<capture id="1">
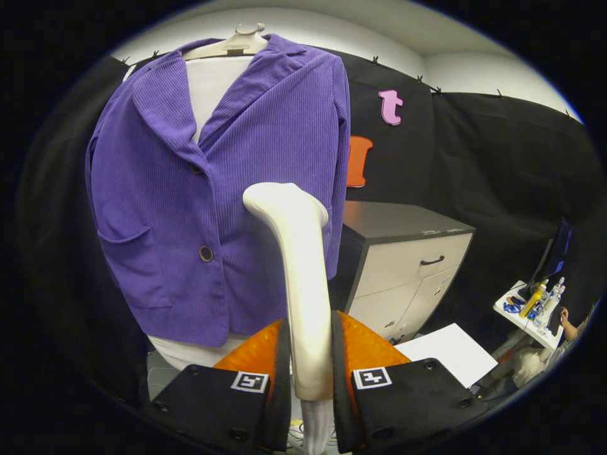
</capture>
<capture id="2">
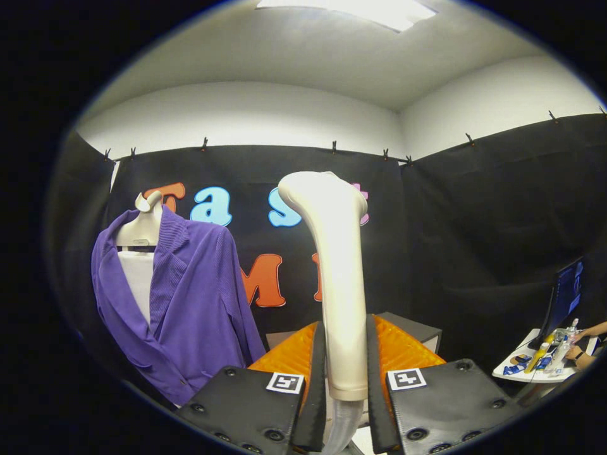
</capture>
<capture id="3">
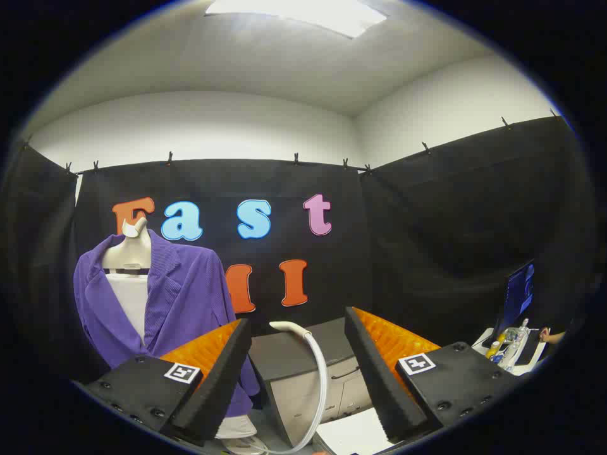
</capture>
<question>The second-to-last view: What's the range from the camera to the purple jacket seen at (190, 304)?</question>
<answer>35.3 centimeters</answer>
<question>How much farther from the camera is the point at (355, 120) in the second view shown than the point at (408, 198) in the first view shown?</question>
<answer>90.8 centimeters</answer>
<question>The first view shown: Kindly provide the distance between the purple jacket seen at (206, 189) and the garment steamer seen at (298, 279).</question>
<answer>18.2 centimeters</answer>
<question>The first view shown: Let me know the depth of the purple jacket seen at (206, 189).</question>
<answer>23.6 centimeters</answer>
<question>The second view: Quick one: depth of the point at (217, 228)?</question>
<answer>43.4 centimeters</answer>
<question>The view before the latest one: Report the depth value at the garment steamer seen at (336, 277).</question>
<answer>13.1 centimeters</answer>
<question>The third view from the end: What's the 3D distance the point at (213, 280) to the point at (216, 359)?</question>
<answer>25.1 centimeters</answer>
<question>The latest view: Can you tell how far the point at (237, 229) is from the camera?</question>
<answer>110.9 centimeters</answer>
